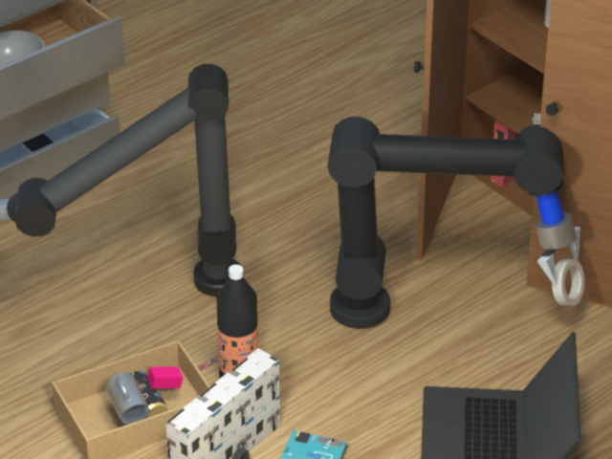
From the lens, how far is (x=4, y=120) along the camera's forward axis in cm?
489.1

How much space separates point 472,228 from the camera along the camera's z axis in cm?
498.5

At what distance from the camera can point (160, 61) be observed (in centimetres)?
553.9

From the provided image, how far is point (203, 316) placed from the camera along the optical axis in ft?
15.532

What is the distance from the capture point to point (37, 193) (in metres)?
4.443

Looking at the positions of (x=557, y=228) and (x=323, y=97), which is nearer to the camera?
(x=557, y=228)

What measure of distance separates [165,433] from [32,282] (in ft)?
2.037

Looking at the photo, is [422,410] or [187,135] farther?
[187,135]

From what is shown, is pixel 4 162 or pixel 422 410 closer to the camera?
pixel 422 410

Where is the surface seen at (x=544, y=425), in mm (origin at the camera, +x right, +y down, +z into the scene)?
(502, 411, 4338)

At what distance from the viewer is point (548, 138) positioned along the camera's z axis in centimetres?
449.7

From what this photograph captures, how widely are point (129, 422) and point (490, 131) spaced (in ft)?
4.331

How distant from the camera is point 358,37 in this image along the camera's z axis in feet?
18.463

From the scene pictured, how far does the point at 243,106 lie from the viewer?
537.8cm

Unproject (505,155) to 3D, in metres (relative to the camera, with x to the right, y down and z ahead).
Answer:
(0.432, -0.161, 4.470)

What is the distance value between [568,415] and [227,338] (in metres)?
0.756

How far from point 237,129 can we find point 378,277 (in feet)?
2.787
